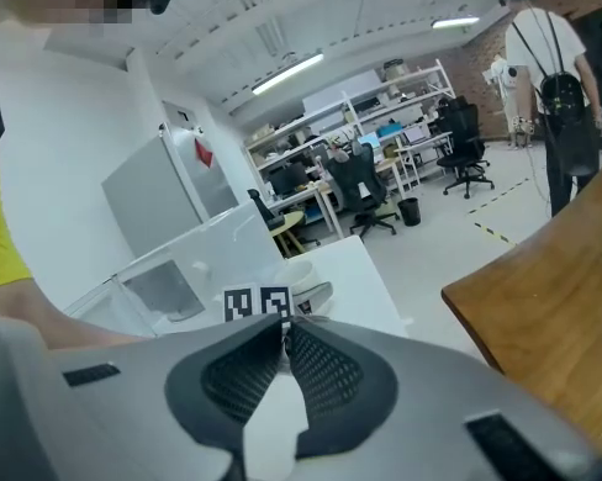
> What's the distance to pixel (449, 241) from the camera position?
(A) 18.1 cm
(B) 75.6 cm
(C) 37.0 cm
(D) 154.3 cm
(D) 154.3 cm
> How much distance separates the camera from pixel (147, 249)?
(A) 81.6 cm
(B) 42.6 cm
(A) 81.6 cm
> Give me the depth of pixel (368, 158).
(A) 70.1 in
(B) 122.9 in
(A) 70.1 in
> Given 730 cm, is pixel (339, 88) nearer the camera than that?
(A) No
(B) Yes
(B) Yes
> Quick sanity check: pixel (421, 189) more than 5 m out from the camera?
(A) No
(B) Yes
(A) No
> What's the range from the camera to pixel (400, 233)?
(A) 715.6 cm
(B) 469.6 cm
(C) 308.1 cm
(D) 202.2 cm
(D) 202.2 cm
